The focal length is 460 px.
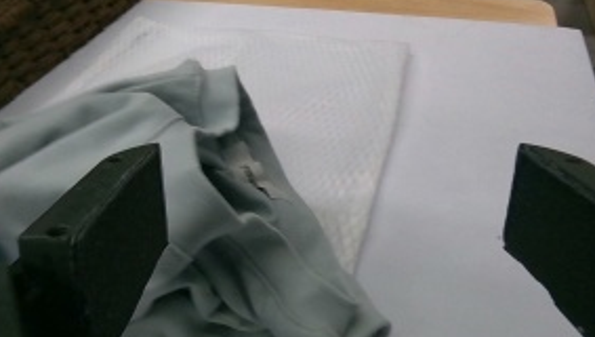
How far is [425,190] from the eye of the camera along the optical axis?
267mm

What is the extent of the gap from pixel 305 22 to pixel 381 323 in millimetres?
305

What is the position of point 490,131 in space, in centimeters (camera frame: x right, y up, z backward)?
(12.6, 2.4, -29.8)

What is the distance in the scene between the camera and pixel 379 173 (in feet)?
0.915

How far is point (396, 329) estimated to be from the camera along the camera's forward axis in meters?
0.210

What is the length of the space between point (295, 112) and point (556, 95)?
0.604 ft

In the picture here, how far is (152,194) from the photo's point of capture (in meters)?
0.087

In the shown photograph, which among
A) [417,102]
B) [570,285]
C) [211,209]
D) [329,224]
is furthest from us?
[417,102]

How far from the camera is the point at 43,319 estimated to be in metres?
0.064

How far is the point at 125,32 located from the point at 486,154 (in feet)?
1.141

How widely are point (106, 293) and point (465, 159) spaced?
0.252 metres

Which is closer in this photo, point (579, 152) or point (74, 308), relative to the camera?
point (74, 308)

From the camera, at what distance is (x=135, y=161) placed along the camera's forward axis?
8.2cm

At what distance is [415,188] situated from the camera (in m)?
0.268

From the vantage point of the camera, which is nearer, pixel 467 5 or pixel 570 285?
pixel 570 285

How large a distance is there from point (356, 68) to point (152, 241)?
0.297 meters

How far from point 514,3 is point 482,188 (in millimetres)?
293

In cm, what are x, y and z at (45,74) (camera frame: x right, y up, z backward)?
(-22.2, 8.3, -39.5)

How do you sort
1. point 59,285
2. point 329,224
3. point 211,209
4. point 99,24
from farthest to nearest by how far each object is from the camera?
point 99,24, point 329,224, point 211,209, point 59,285

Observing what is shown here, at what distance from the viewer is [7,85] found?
1.192ft

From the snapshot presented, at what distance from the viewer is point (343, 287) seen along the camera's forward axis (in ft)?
0.707

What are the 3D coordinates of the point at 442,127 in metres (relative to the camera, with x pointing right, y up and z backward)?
(0.097, 0.028, -0.304)

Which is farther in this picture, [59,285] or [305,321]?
[305,321]
